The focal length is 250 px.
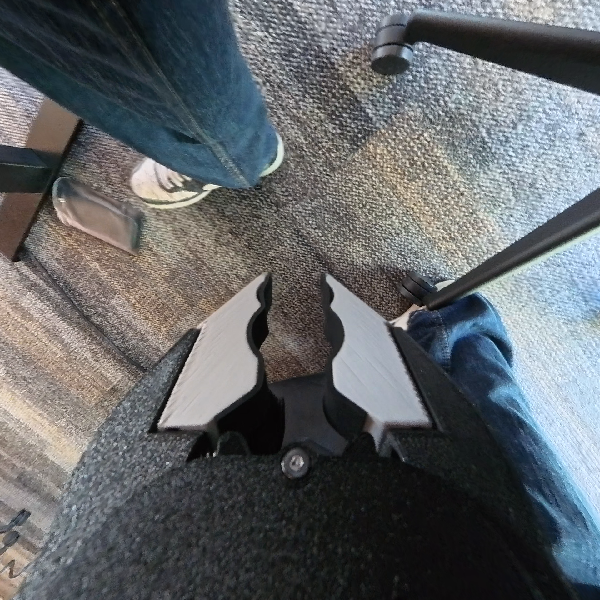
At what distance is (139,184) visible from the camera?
500 millimetres

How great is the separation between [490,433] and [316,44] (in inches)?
22.18

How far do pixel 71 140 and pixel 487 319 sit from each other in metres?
0.868

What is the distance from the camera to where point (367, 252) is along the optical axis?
514mm

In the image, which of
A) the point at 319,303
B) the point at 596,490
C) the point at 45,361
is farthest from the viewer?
the point at 45,361

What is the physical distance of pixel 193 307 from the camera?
0.649 meters

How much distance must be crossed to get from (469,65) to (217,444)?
57.6 centimetres

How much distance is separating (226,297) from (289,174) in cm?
31.4

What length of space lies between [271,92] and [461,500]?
56.9 centimetres

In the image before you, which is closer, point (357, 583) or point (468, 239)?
point (357, 583)

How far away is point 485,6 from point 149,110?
0.490m

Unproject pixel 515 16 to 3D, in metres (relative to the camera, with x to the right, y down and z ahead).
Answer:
(0.303, -0.398, 0.354)

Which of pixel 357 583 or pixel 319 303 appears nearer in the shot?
pixel 357 583

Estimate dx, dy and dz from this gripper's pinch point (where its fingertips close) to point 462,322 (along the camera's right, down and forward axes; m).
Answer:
(0.256, 0.050, 0.244)

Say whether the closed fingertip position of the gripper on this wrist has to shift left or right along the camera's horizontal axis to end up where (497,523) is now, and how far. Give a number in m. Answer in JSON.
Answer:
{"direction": "right", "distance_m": 0.037}

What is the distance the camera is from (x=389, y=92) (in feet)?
1.351

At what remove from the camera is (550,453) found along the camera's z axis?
279 millimetres

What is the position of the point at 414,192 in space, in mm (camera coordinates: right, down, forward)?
(208, -195, 458)

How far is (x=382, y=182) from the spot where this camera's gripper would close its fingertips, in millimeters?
399

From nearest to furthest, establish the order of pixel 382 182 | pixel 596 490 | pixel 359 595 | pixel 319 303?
pixel 359 595, pixel 382 182, pixel 319 303, pixel 596 490

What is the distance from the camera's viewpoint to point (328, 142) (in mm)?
454

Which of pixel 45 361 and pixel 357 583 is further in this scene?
pixel 45 361

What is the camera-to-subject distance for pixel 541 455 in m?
0.270

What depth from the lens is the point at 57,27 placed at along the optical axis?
0.425 ft

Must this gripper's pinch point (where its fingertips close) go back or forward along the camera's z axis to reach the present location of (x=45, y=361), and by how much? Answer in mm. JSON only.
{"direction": "forward", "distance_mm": 691}

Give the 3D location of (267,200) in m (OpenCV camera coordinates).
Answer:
(-0.067, -0.203, 0.513)

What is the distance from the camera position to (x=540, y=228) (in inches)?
12.63
